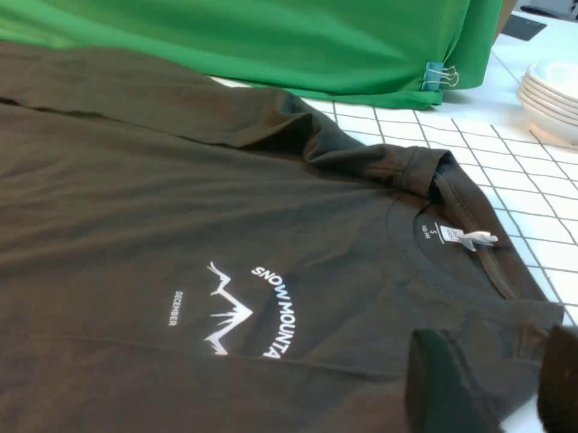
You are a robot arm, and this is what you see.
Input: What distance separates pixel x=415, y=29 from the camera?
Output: around 23.4 in
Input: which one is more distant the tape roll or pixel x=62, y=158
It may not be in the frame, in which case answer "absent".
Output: absent
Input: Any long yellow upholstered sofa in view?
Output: no
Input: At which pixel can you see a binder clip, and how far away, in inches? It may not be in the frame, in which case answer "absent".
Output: x=439, y=75, 24.4 in
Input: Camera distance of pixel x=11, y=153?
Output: around 17.3 in
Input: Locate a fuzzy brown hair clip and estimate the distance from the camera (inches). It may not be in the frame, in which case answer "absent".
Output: absent
